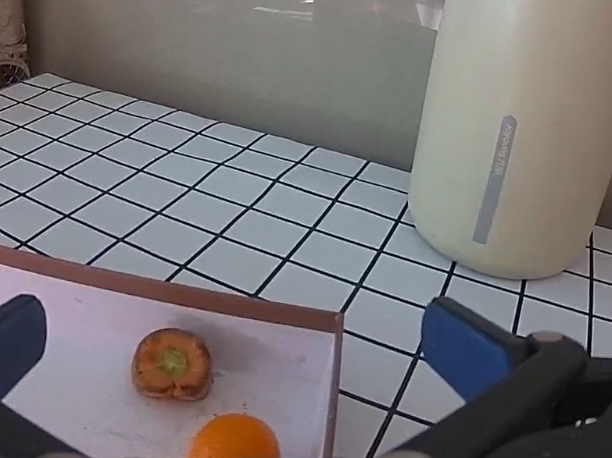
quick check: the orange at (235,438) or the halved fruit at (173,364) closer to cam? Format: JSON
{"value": "orange"}
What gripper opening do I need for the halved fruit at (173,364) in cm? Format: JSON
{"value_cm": 3.4}
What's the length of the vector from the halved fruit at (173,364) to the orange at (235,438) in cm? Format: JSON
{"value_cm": 5.1}
